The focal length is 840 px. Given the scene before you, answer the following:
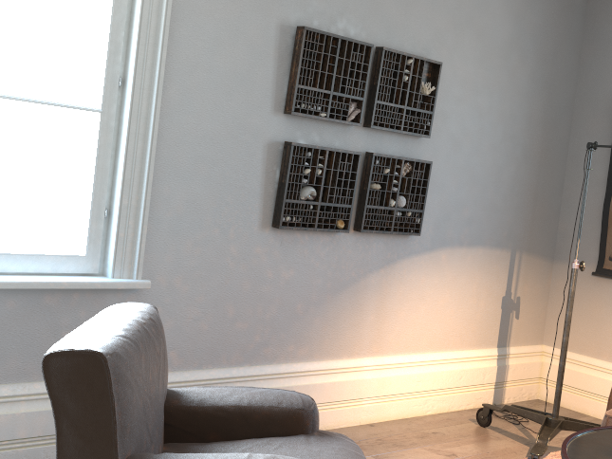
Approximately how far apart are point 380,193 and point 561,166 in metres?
1.77

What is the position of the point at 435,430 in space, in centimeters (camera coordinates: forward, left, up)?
(463, -70, -109)

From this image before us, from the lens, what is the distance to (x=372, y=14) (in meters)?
4.28

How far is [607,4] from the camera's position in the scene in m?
5.45

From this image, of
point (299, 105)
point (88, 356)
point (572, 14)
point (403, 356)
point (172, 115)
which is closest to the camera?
point (88, 356)

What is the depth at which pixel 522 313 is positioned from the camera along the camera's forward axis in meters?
5.50

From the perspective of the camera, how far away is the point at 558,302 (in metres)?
5.63

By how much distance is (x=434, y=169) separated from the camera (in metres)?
4.75

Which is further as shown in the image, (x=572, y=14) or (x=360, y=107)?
(x=572, y=14)

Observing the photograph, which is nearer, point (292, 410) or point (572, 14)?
point (292, 410)

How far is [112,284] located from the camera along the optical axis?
3.41 metres

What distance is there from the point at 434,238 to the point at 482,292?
23.7 inches

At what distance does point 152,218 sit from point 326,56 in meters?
1.18

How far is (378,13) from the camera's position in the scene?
431cm

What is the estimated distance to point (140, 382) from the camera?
2356 millimetres

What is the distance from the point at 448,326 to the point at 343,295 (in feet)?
2.99

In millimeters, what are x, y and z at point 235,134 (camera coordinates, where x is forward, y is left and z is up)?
(3808, 320, 434)

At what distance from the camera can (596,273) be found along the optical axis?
212 inches

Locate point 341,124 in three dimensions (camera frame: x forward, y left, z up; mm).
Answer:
(4234, -176, 528)

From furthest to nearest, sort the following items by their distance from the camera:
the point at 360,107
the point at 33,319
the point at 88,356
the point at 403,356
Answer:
the point at 403,356 > the point at 360,107 > the point at 33,319 > the point at 88,356

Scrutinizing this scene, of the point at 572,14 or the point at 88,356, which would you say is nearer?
the point at 88,356

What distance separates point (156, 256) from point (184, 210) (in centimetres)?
24

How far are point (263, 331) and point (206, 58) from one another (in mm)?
1329
